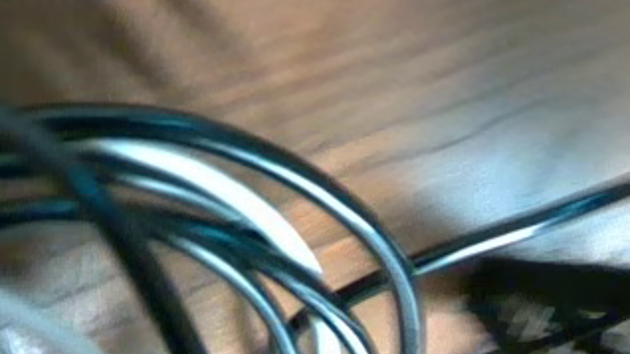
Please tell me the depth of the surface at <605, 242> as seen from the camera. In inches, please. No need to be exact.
10 in.
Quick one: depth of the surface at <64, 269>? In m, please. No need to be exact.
0.10 m.
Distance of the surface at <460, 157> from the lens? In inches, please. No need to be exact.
7 in.
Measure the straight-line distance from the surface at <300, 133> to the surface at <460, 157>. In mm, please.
58 mm.
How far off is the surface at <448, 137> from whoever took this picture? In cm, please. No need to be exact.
17 cm.
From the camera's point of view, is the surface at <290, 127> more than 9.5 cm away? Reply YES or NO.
YES.
